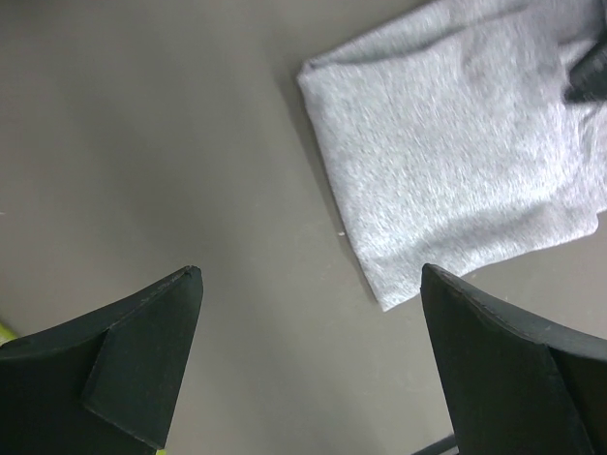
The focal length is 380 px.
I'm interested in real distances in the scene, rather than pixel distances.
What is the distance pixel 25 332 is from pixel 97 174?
0.416 ft

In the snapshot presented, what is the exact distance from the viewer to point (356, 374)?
12.42 inches

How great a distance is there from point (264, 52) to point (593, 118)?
0.25 metres

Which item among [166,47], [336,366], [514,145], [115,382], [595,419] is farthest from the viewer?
[336,366]

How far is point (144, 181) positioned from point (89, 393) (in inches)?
7.81

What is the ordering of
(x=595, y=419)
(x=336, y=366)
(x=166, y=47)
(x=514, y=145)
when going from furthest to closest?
(x=336, y=366)
(x=514, y=145)
(x=166, y=47)
(x=595, y=419)

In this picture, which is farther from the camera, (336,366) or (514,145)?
(336,366)

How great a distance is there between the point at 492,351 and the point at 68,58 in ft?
0.88

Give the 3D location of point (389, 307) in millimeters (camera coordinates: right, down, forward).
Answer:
(66, 61, 287)

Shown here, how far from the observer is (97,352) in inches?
3.10

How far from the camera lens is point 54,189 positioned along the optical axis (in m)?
0.25

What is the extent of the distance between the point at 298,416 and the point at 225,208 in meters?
0.19

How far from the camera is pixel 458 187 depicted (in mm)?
261

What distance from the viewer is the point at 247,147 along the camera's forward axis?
257mm

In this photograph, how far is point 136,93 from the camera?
239 mm

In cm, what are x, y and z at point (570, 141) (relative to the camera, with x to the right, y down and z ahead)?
(19.6, -6.3, 27.2)

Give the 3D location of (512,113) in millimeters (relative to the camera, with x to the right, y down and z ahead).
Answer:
(145, -79, 259)

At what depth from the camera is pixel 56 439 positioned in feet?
0.23

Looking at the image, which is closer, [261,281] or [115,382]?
[115,382]

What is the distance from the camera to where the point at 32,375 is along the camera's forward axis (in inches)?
2.40

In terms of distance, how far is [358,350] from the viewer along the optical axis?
0.31 meters

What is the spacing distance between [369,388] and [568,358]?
28.4 centimetres

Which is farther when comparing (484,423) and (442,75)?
(442,75)
